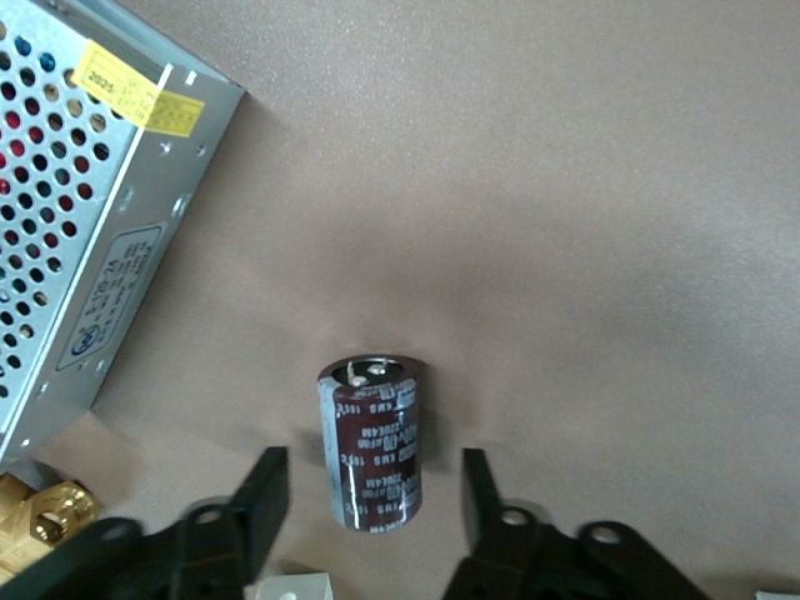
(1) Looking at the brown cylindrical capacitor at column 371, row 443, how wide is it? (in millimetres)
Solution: 28 millimetres
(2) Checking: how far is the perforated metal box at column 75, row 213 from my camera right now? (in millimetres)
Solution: 115 millimetres
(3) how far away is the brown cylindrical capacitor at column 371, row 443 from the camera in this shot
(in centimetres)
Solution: 13.5 centimetres
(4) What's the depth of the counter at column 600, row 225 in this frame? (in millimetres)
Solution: 140 millimetres
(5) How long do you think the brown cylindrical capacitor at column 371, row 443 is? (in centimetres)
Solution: 5.2 centimetres
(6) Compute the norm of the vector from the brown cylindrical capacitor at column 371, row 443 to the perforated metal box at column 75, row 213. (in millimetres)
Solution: 95 millimetres
